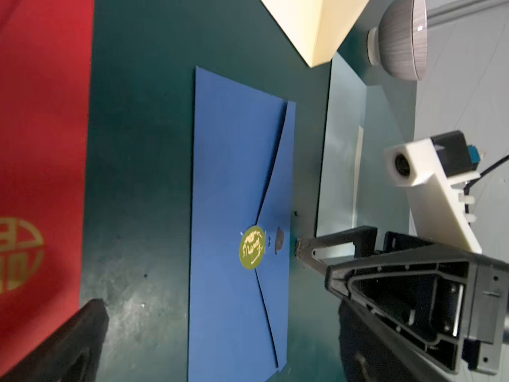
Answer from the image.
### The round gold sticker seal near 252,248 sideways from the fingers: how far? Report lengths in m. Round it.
0.02 right

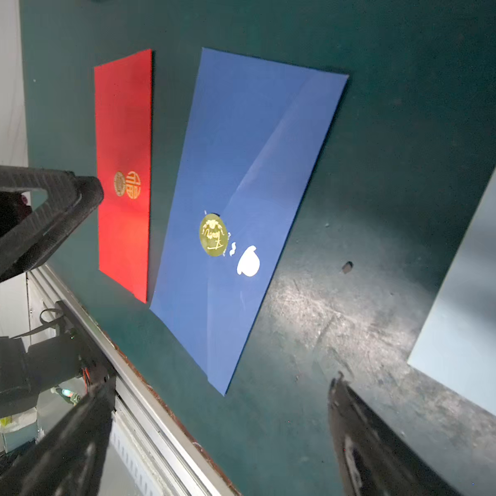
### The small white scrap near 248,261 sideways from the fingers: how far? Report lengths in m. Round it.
0.02 right

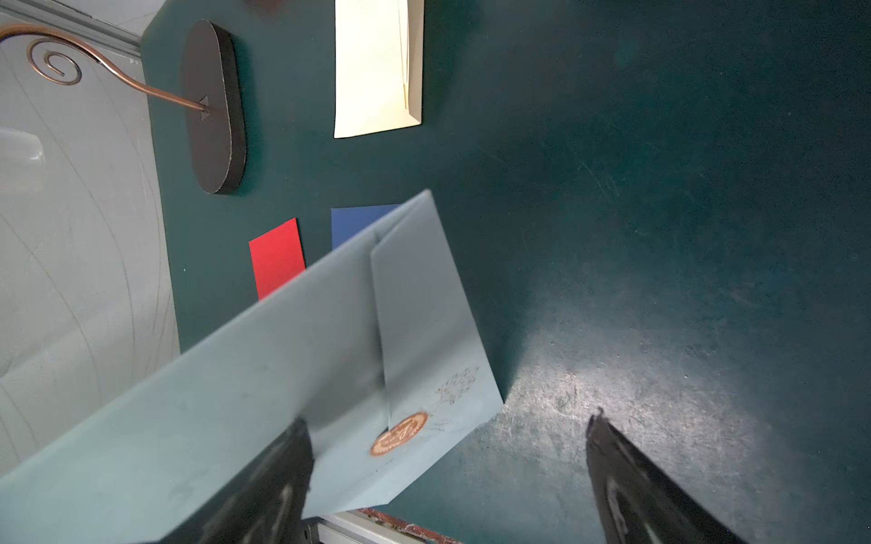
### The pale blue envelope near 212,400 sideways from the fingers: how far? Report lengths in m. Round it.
0.06 left

